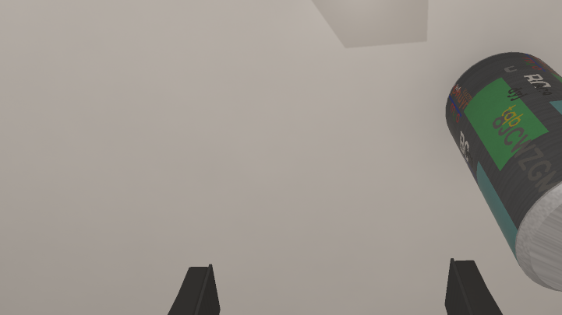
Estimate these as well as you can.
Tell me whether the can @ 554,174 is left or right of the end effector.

right

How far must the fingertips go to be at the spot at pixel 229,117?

6.9 inches

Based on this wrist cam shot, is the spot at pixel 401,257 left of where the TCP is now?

no

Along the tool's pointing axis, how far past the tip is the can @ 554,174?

2.1 inches

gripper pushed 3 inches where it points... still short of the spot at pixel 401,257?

yes

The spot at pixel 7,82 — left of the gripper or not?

yes

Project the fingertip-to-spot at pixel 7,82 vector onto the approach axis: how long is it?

6.3 inches

